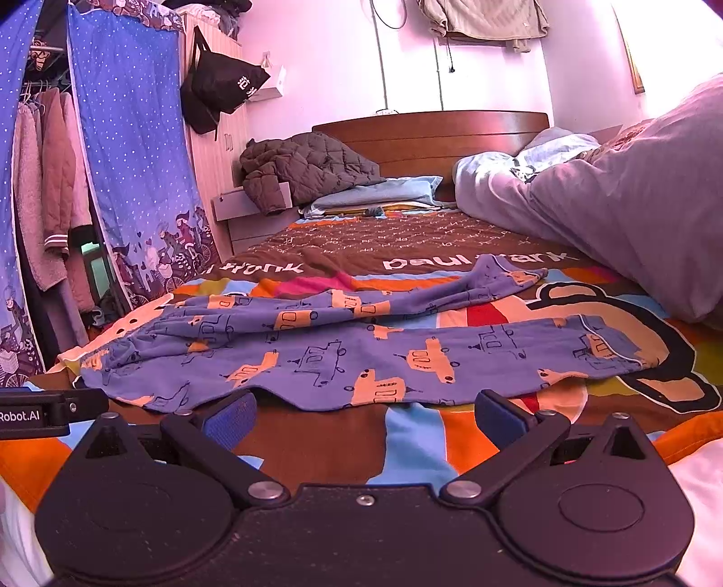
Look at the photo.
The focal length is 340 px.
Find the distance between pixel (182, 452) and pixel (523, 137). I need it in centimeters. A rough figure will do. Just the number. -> 220
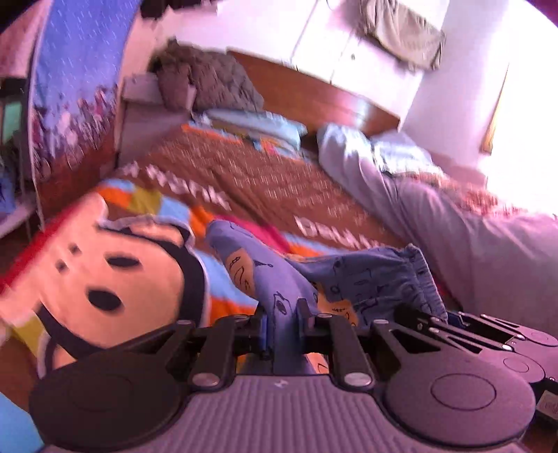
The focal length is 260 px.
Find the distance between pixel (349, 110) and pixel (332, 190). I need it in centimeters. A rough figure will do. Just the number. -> 112
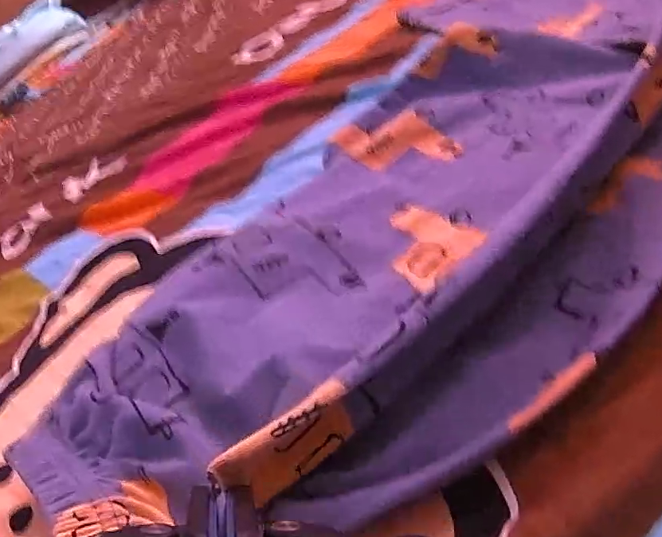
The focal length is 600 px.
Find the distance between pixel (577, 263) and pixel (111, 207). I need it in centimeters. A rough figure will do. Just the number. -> 37
